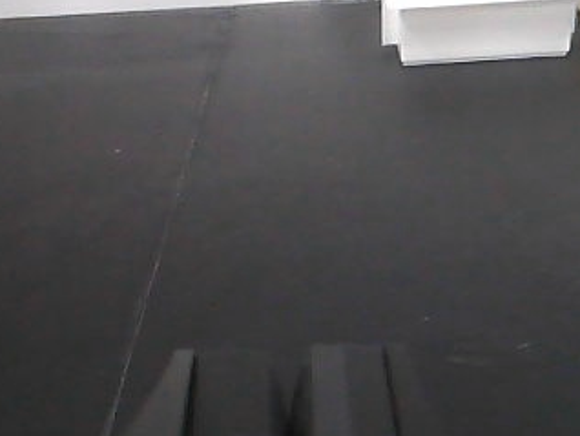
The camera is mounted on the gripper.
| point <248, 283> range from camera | 0.450 m |
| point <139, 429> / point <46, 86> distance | 0.661 m |
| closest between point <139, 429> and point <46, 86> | point <139, 429> |
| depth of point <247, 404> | 0.105 m |
